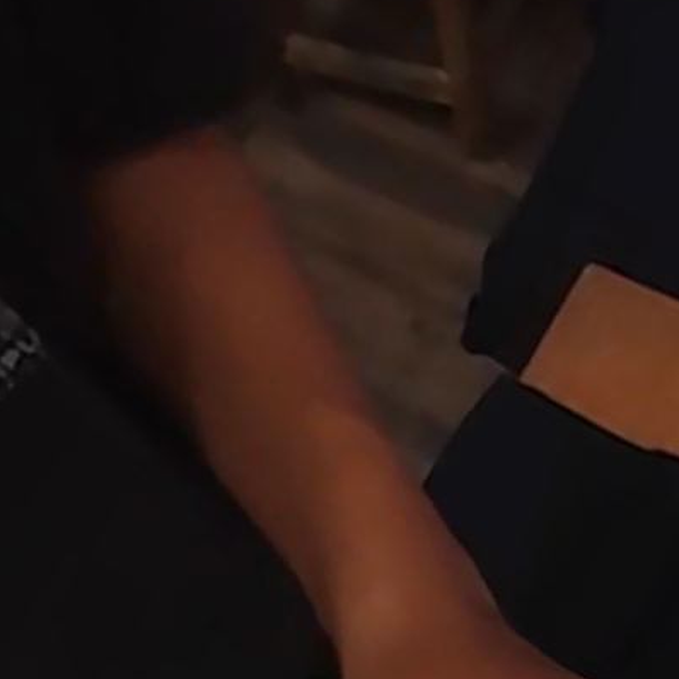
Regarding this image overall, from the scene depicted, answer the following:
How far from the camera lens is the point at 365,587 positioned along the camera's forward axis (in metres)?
0.344

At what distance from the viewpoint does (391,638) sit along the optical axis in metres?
0.335

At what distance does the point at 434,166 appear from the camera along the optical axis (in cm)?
179.8

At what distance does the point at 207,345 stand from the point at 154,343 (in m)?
0.017

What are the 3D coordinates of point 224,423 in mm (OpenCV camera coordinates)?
(-34, 25, 410)

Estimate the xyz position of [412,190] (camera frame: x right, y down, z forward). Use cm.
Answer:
(9.7, -19.9, 182.1)

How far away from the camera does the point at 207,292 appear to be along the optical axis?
41.5 centimetres

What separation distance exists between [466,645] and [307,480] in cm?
6.9

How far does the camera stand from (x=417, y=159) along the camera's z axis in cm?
182.0

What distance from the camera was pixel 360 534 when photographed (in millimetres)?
354

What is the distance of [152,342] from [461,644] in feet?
0.467

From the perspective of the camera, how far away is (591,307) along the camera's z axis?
2.636 feet

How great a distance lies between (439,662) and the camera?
32.7 centimetres

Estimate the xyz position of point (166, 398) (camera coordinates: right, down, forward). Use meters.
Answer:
(-0.052, 0.018, 0.421)

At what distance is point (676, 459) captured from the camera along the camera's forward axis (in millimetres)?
742

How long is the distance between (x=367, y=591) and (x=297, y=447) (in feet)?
0.177
